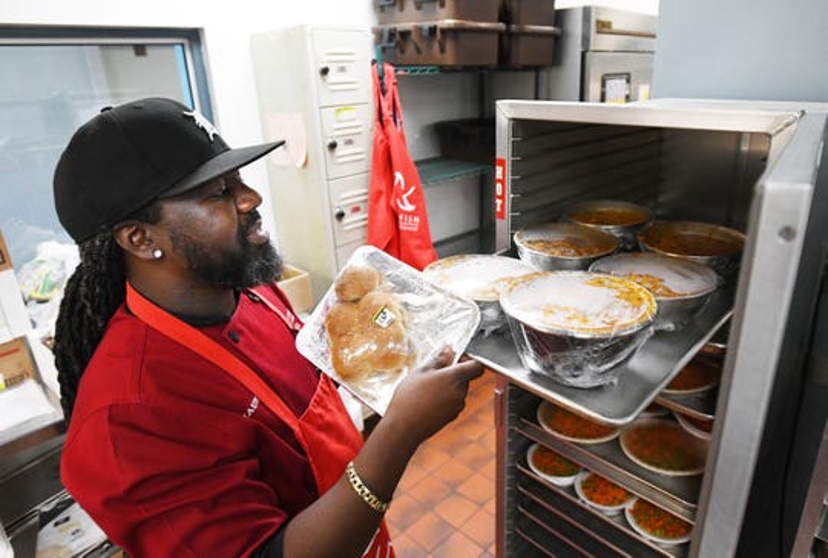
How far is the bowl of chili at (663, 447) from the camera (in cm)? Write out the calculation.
Opposite edges: (620, 432), (705, 460)
Actual size ≈ 20.7 cm
Size in pixels = √((705 - 620)² + (460 - 432)²) = 89 px
Focal length ≈ 510 px
Depth = focal length · actual size / size in pixels = 510 · 20.7 / 89 = 118.6 cm
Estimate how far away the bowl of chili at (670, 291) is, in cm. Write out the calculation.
Opposite edges: (600, 258), (681, 328)
Actual size ≈ 21.3 cm
Size in pixels = √((681 - 600)² + (328 - 258)²) = 107 px
Depth = focal length · actual size / size in pixels = 510 · 21.3 / 107 = 101.5 cm
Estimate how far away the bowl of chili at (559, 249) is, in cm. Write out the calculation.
Opposite edges: (515, 245), (619, 245)
Actual size ≈ 24.9 cm
Size in pixels = 619 - 515 = 104 px
Depth = focal length · actual size / size in pixels = 510 · 24.9 / 104 = 122.1 cm
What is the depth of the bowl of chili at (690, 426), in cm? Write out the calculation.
Opposite edges: (673, 415), (712, 425)
Actual size ≈ 9.2 cm
Size in pixels = √((712 - 673)² + (425 - 415)²) = 40 px
Depth = focal length · actual size / size in pixels = 510 · 9.2 / 40 = 117.3 cm
